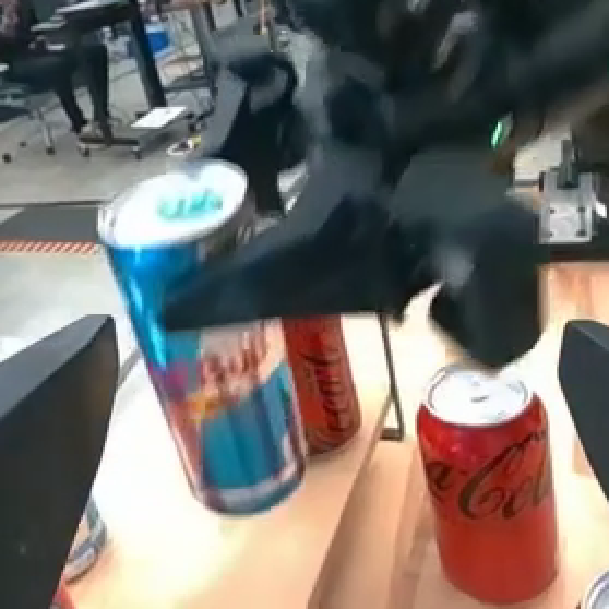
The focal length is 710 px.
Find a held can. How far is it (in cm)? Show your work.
Location: (490, 479)
Edges: (428, 488), (550, 478)
Apparent span = sqrt((550 - 428)^2 + (488 - 478)^2) = 122 px
True span: about 6.0 cm
Distance from the camera = focal length * true span / apparent span = 710 * 6.0 / 122 = 34.9 cm
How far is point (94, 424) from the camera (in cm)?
9.7
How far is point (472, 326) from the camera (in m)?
0.20
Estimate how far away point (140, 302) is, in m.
0.24
